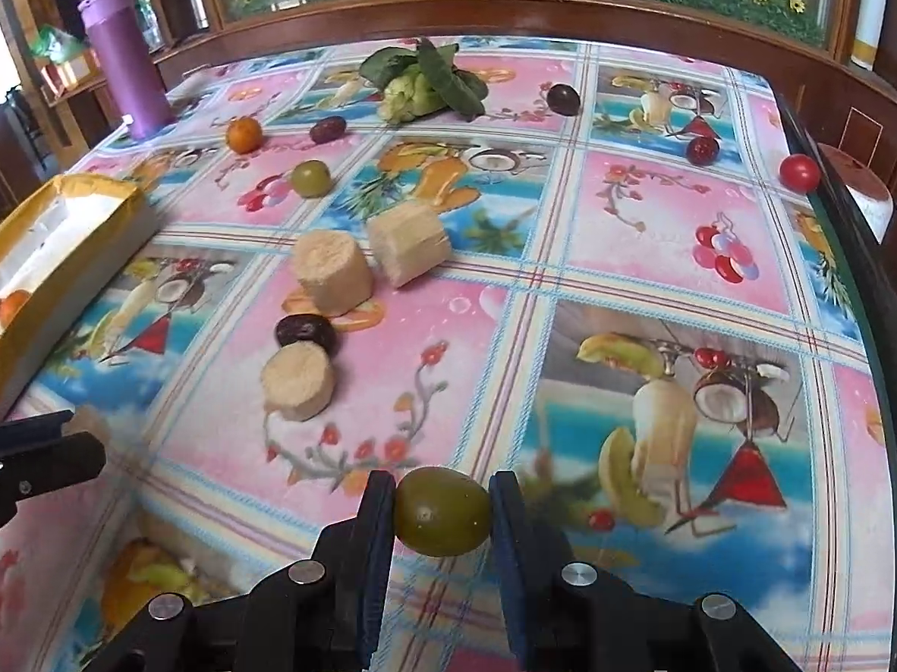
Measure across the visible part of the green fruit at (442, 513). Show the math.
Actual size ~ 2.3 cm
Endpoints: (442, 467), (442, 557)
Size in pixels = 557 - 467 = 90 px
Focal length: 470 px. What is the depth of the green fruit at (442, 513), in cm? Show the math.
Depth = focal length * actual size / size in pixels = 470 * 2.3 / 90 = 12.0 cm
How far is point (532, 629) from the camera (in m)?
0.068
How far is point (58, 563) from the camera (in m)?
0.145
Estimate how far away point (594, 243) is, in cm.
22.6
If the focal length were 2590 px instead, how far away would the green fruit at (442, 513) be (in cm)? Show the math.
Depth = focal length * actual size / size in pixels = 2590 * 2.3 / 90 = 66.2 cm
